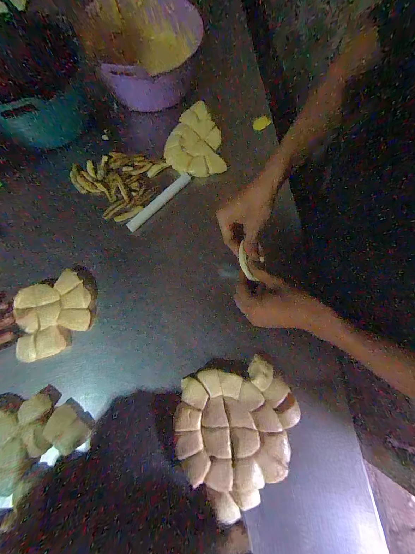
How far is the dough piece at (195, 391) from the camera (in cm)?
40.5
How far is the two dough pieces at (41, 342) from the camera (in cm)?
42.8
